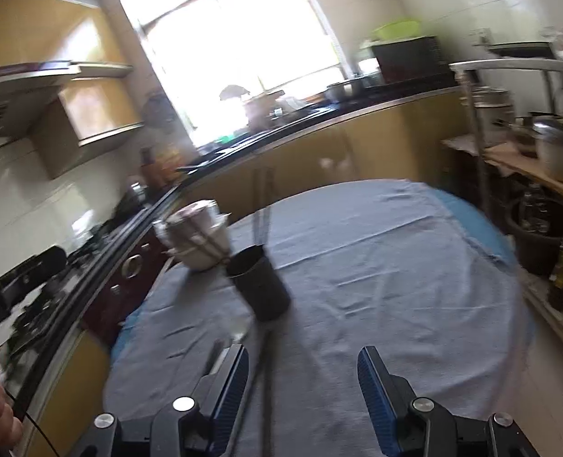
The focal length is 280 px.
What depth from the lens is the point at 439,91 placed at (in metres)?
1.157

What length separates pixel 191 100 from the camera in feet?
5.894

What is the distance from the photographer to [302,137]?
4.291 ft

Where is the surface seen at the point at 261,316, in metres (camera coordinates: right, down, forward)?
(-0.034, 0.144, 0.445)

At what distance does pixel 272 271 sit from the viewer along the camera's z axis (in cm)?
43.3

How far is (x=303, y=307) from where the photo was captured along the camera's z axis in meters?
0.438

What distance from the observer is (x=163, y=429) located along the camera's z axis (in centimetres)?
5.9

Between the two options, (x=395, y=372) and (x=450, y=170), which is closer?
(x=395, y=372)

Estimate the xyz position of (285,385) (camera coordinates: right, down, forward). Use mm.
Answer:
(3, 201, 321)

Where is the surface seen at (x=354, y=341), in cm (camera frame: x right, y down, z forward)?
(9.6, 14.6, 33.6)

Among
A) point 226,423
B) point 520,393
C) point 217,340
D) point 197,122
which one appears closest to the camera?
point 226,423

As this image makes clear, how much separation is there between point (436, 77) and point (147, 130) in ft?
6.167

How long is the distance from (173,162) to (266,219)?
129.3 cm

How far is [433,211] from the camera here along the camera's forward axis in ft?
1.657

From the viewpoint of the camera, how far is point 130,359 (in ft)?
1.713

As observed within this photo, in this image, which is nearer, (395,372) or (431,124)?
(395,372)

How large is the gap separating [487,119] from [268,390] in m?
1.121

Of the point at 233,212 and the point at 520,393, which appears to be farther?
the point at 233,212

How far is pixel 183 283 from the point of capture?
722 millimetres

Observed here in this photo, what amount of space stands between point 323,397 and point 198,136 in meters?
1.947

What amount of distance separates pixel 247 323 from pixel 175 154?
1664 millimetres

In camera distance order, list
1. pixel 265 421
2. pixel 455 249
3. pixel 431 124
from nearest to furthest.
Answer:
pixel 265 421
pixel 455 249
pixel 431 124

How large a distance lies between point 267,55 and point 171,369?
1912 millimetres
